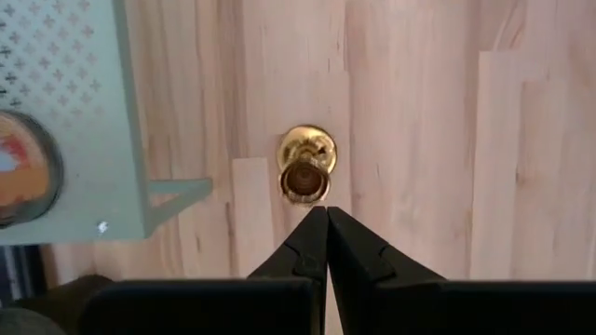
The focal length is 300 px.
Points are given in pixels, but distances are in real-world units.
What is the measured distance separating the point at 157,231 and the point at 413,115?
32.9 cm

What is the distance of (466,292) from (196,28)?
0.366 metres

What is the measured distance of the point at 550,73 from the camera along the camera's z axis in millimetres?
321

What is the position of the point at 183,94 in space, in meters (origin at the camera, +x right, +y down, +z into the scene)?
(-0.132, -0.086, 0.340)

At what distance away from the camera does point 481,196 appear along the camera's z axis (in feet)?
1.125

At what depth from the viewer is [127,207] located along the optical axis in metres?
0.202

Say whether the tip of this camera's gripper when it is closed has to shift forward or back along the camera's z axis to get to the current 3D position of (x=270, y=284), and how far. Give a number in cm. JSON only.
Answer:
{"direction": "back", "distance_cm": 7.4}

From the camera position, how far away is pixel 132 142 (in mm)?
196

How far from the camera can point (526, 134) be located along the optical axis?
0.331 metres

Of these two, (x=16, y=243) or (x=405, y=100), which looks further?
(x=405, y=100)

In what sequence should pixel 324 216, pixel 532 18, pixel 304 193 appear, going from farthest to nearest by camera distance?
pixel 532 18, pixel 304 193, pixel 324 216

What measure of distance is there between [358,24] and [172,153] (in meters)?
0.252

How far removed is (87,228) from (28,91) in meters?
0.097

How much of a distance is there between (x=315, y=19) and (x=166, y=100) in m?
0.189

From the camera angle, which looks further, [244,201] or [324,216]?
[244,201]

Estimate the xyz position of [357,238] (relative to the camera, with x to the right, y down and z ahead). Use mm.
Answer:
(15, 18, 78)

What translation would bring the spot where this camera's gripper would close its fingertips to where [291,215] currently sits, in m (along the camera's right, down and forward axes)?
(-0.021, 0.033, 0.246)

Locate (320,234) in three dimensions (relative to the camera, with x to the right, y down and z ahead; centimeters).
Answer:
(0.5, 1.7, 8.1)

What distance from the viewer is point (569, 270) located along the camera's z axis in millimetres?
352

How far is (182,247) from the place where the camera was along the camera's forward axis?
0.367 m

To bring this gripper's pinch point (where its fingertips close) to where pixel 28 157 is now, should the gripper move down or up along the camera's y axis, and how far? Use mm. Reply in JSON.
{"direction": "up", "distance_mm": 26}

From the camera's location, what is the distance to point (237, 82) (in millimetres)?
336

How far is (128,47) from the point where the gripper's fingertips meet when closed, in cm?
17.6

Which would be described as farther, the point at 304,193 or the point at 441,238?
the point at 441,238

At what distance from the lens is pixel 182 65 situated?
0.335 m

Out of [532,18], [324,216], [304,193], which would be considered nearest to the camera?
[324,216]

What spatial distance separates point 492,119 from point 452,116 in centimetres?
4.4
